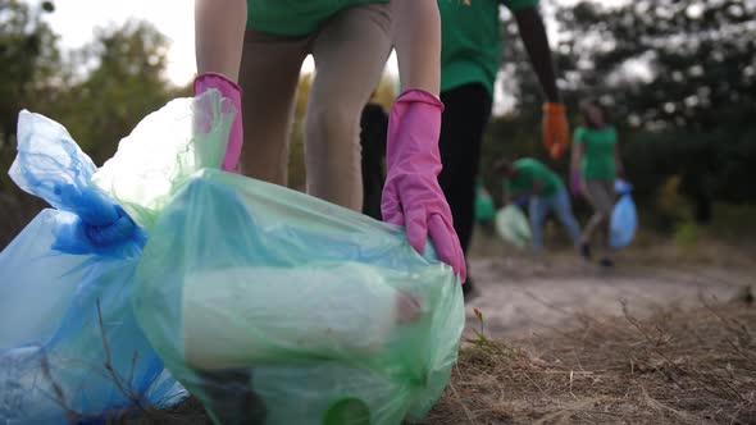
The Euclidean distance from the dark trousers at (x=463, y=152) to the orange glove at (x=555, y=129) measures 2.4 feet.
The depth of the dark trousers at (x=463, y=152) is 13.6 feet.
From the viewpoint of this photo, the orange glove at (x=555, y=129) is 15.4 feet away.
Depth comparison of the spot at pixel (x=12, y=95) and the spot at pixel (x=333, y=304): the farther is the spot at pixel (x=12, y=95).
